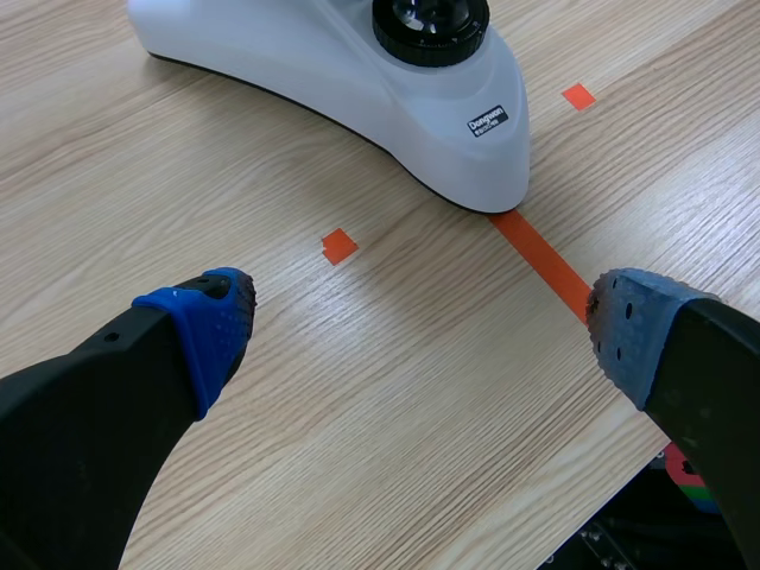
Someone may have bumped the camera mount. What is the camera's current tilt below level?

68 deg

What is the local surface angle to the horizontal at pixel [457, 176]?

72 deg

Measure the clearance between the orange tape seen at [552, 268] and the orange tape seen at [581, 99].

105 mm

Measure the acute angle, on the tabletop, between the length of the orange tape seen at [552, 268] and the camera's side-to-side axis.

54 deg

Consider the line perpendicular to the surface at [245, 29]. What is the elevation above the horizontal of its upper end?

48 deg

